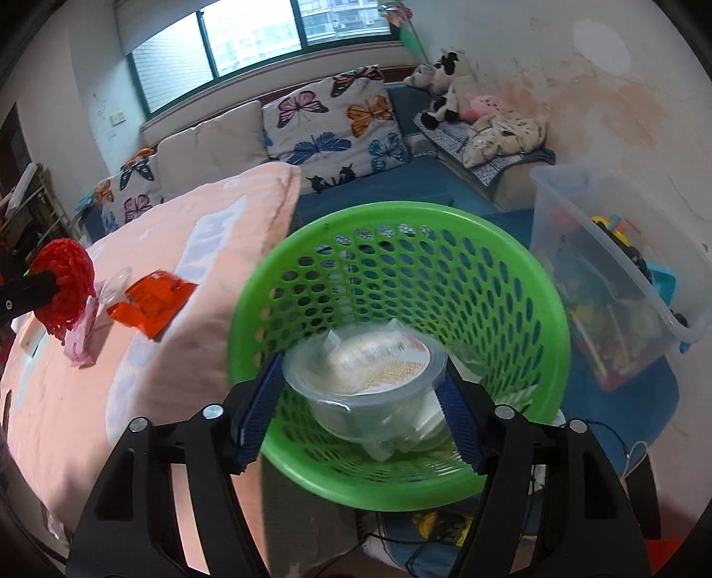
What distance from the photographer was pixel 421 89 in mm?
996

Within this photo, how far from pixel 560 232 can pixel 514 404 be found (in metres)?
0.383

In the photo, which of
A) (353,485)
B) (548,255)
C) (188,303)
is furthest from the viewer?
(548,255)

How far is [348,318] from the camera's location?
1.176ft

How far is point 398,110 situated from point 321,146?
1.343ft

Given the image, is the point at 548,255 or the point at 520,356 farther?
the point at 548,255

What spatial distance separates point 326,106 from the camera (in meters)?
0.936

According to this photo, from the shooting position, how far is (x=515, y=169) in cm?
64.9

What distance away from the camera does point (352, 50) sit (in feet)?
4.362

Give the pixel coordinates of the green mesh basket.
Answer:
[401, 214]

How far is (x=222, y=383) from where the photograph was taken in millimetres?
179

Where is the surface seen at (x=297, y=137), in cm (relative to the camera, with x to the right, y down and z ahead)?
(-24.6, -60.9, 98.3)

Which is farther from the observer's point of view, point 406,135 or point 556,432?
point 406,135

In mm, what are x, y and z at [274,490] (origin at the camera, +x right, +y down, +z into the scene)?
(-58, 142, 146)

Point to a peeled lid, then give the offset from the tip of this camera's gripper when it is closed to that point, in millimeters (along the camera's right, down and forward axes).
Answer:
(370, 374), offset (4, -3, -26)

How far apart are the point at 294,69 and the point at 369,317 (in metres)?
1.848

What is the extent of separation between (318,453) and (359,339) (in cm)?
10.4

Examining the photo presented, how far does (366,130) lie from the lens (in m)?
1.000

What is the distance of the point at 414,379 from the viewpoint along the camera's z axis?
0.317ft
